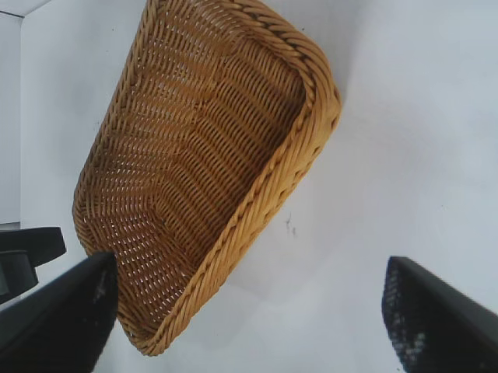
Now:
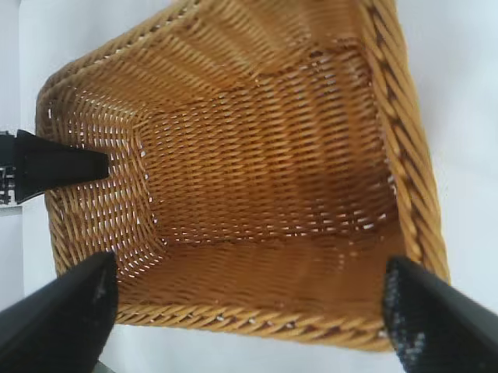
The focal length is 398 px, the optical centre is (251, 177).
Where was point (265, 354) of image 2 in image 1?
out of view
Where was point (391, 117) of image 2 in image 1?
moved
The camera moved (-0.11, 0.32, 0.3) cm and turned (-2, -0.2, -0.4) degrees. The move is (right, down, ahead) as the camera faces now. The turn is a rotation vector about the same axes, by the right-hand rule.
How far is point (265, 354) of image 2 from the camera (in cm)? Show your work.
Match in image 1: out of view, so can't triangulate
Depth by eye ≈ 34.3 cm
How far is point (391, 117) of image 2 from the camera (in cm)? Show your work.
Match in image 1: it moved, so can't triangulate
Depth by eye ≈ 18.2 cm
